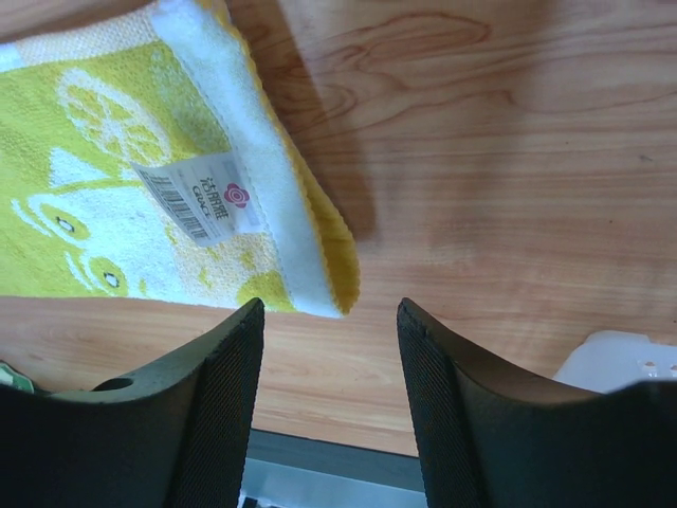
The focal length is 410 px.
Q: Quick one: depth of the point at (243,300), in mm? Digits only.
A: 171
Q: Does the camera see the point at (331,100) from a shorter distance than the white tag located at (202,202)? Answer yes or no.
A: yes
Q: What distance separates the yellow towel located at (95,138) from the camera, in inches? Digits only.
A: 5.5
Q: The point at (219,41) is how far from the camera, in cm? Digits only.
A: 9.5
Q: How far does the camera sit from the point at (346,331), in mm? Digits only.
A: 222
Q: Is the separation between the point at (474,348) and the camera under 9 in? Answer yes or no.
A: yes
